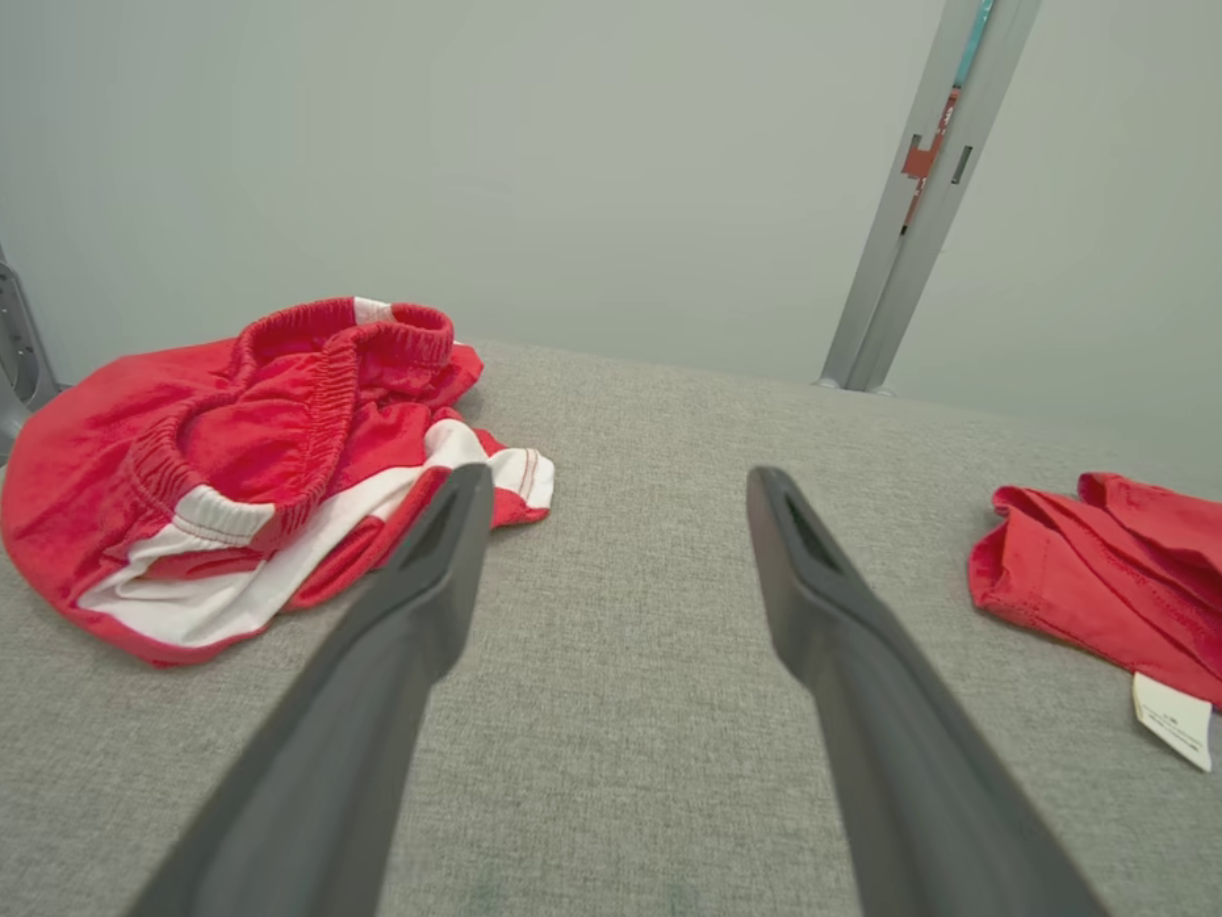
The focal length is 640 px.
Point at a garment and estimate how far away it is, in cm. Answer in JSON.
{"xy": [227, 470], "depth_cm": 21.1}
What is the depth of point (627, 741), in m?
0.191
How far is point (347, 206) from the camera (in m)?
0.665
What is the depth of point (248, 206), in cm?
67.1
